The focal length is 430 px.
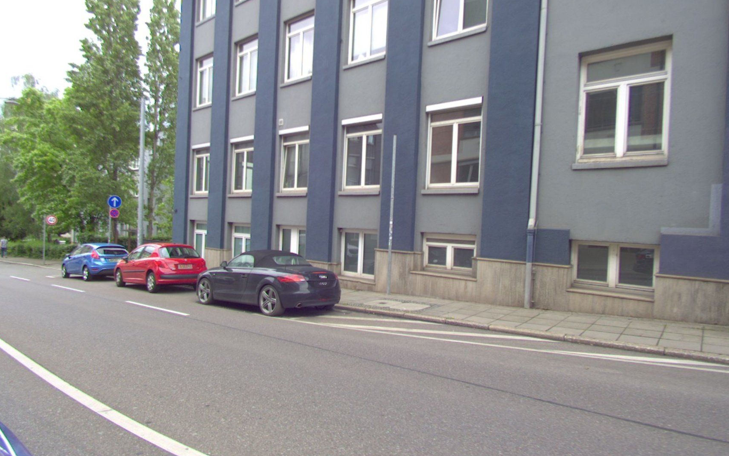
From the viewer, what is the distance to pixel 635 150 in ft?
28.9

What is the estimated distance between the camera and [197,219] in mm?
18273

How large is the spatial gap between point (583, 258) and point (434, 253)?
359cm

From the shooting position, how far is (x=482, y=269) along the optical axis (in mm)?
10142

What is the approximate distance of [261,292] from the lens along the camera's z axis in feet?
29.1

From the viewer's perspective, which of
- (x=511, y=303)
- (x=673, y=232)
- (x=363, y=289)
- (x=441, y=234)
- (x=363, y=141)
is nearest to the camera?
(x=673, y=232)

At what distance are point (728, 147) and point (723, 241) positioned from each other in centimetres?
157

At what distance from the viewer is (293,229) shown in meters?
14.8

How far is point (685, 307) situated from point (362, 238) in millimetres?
7712

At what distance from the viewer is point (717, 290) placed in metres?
7.60

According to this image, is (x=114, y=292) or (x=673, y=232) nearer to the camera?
(x=673, y=232)

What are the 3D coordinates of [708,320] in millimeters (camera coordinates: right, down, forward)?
(5879, 1538, 7658)

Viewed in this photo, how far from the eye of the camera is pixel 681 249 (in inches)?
312

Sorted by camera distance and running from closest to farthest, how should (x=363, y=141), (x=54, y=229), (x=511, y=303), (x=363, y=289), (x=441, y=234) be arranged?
(x=511, y=303)
(x=441, y=234)
(x=363, y=289)
(x=363, y=141)
(x=54, y=229)

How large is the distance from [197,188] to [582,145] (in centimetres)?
1567

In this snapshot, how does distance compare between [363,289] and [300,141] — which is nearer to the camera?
[363,289]

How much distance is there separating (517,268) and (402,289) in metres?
3.08

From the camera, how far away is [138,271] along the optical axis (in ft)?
41.9

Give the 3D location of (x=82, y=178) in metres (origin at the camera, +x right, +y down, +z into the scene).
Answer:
(-17.59, -3.01, 25.71)

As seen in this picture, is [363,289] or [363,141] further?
[363,141]

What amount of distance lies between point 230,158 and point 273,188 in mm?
3110

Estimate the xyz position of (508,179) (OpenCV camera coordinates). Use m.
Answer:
(3.25, -1.08, 9.84)

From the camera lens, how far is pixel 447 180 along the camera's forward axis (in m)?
13.3
